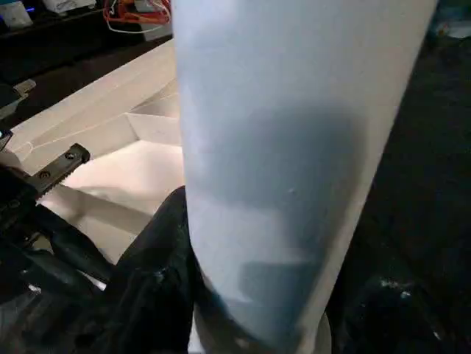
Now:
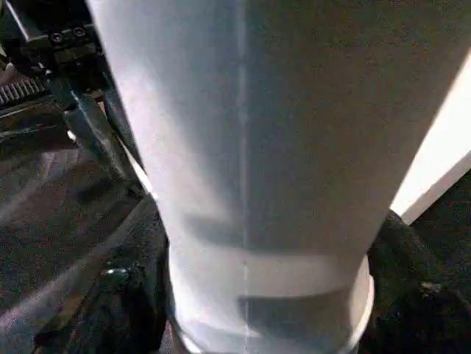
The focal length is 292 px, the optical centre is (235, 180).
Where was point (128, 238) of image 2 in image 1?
on the gripper
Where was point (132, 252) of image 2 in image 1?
on the gripper
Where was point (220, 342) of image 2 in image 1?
out of view
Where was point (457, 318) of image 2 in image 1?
on the gripper
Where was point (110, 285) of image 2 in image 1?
on the gripper
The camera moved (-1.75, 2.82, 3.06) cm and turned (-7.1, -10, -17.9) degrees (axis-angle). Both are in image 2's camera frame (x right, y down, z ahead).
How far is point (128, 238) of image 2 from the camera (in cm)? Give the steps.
Match in image 1: it moves with the camera, so can't triangulate
Depth by eye ≈ 7.0 cm
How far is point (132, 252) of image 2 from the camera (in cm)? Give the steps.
Match in image 1: it moves with the camera, so can't triangulate
Depth by eye ≈ 6.6 cm
